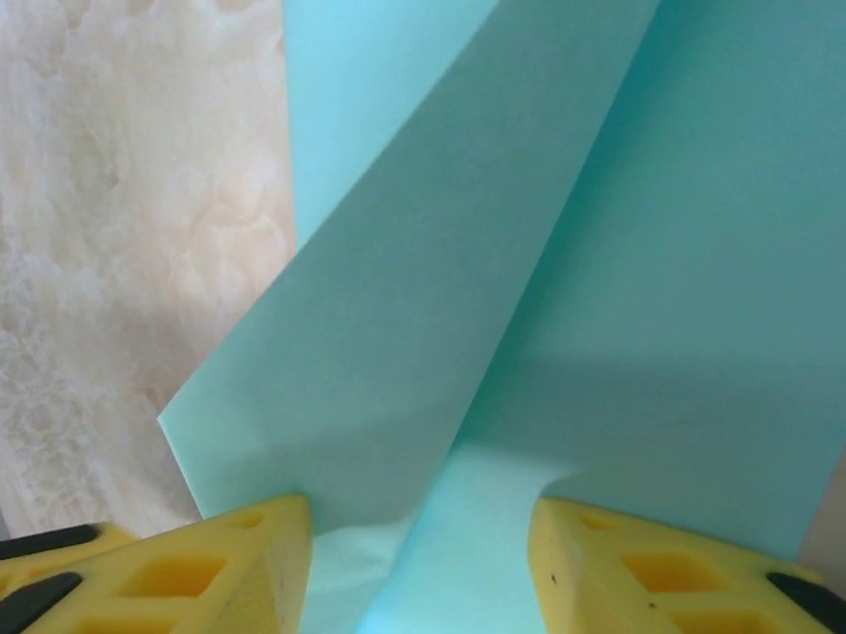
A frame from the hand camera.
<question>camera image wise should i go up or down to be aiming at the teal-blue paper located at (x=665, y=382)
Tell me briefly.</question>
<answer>Shift up.</answer>
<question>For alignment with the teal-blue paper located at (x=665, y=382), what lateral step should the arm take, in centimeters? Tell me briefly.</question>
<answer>3.3 centimeters right to line up with the teal-blue paper located at (x=665, y=382).</answer>
